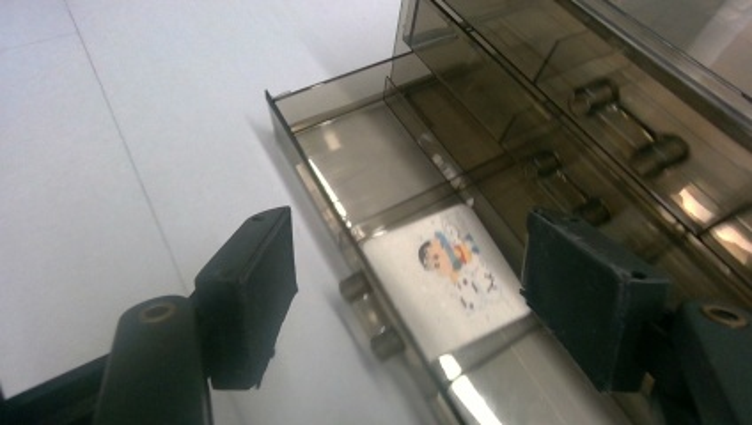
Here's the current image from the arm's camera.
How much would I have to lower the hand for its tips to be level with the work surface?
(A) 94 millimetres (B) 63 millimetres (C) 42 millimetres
(B)

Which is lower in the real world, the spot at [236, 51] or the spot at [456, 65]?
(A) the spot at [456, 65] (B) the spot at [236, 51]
(B)

